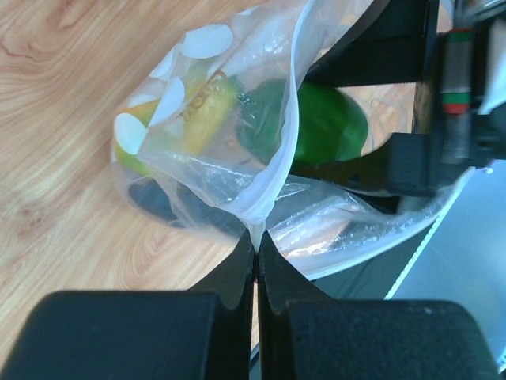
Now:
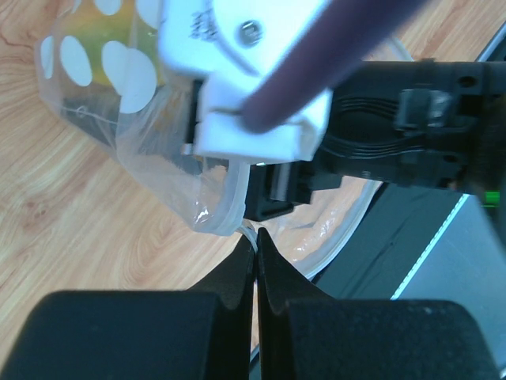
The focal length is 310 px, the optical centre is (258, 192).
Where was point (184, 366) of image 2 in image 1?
on the gripper
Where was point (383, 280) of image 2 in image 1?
[373, 287]
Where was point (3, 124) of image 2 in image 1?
[1, 132]
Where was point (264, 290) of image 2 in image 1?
on the gripper
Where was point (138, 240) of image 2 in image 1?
[134, 248]
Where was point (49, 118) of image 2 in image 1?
[47, 127]
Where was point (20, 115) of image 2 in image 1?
[19, 124]
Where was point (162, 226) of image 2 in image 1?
[157, 233]
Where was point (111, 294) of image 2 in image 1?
on the gripper
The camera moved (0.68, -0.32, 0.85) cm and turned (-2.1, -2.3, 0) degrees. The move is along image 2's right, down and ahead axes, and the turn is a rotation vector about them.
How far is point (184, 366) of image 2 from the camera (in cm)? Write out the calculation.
Same point in image 1: it moves with the camera, so can't triangulate
Depth by eye ≈ 2.8 cm
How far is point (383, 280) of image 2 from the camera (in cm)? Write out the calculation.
Same point in image 1: (373, 287)
Lens distortion: small
Corrected for the turn = (373, 287) rotated by (2.1, 2.3, 0) degrees = (386, 276)
Disparity in y = 276 - 280 = -4 px, too small to triangulate
Depth by eye ≈ 41.2 cm
